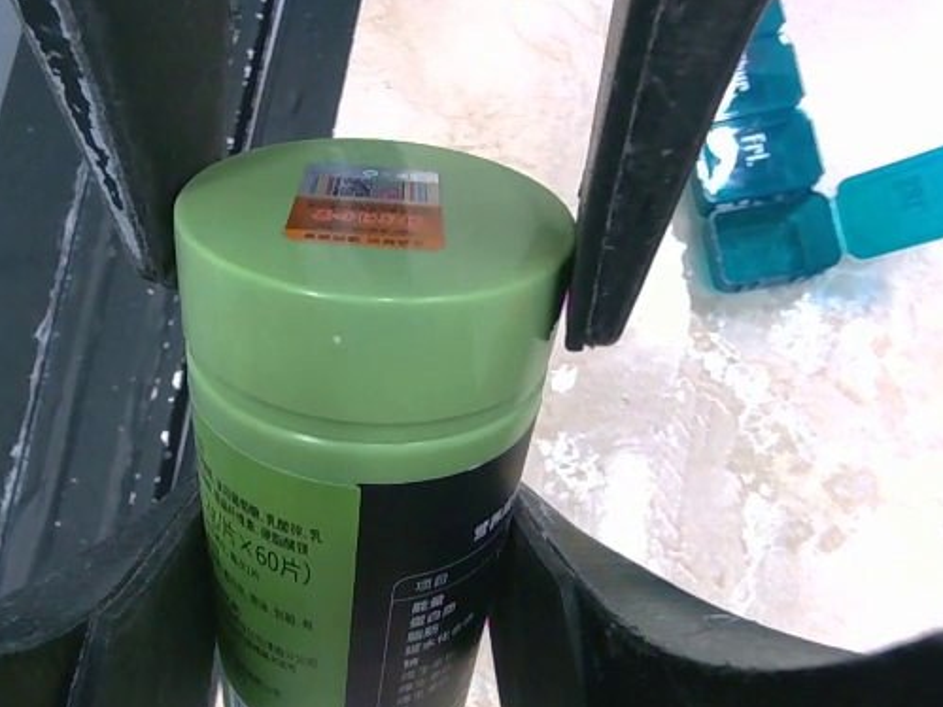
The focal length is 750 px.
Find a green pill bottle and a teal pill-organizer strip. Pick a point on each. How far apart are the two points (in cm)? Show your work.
Green pill bottle: at (375, 282), depth ≈ 7.6 cm
Teal pill-organizer strip: at (896, 206), depth ≈ 23.5 cm
Offset in the image plane ≈ 17.7 cm
Depth offset = 23.5 − 7.6 = 15.9 cm
Total distance = √(offset in the image plane² + depth offset²) = √(17.7² + 15.9²) = 23.8 cm
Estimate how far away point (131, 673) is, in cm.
8.4
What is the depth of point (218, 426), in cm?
9.3
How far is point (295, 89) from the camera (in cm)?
31.3
